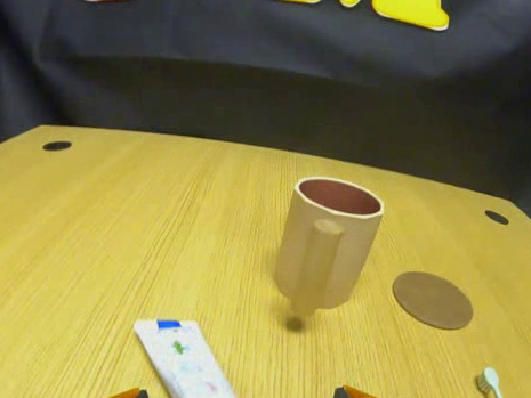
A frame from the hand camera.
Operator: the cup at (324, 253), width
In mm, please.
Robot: approx. 70 mm
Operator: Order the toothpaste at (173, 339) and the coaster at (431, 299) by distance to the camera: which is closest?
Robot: the toothpaste
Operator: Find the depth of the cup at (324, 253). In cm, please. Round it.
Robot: approx. 23 cm
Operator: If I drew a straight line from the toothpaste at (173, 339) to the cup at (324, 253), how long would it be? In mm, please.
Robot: approx. 118 mm
